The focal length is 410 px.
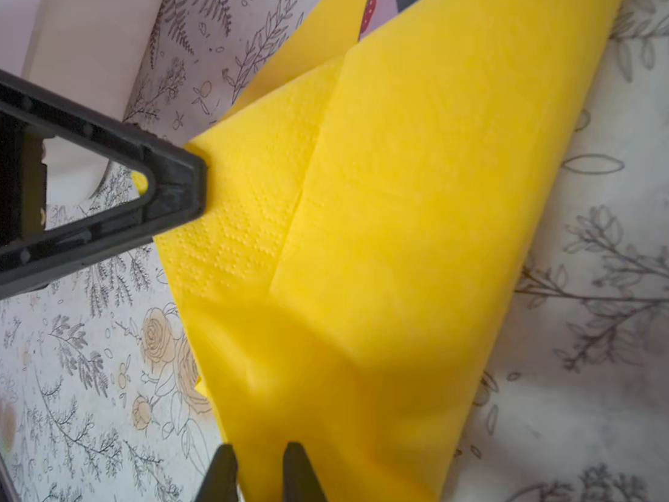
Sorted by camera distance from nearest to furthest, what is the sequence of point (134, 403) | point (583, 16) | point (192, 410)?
point (583, 16) → point (192, 410) → point (134, 403)

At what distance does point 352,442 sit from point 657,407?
0.062 metres

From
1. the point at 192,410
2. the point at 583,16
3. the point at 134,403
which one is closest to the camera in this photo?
the point at 583,16

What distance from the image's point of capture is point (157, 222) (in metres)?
0.100

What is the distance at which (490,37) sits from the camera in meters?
0.092

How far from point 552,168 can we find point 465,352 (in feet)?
0.142

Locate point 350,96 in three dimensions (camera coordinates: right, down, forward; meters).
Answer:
(0.003, -0.033, 0.096)

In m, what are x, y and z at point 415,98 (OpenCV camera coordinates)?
(0.017, -0.032, 0.095)

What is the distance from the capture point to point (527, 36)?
92 mm

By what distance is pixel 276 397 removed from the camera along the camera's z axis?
0.327 feet

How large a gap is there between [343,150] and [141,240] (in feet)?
0.187

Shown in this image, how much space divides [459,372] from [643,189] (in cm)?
5.4

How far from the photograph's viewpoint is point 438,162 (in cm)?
9.7

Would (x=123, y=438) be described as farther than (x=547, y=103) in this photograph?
Yes

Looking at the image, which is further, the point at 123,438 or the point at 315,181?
the point at 123,438

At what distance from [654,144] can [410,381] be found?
0.071 metres

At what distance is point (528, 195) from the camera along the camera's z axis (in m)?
0.099

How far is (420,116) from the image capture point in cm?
9.5

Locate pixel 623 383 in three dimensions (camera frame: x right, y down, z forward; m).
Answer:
(0.060, 0.026, 0.101)

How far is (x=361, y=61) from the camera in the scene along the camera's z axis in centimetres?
9.5

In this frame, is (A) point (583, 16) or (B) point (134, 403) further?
(B) point (134, 403)

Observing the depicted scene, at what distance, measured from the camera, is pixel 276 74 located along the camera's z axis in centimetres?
16.6

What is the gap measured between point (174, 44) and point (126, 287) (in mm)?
136
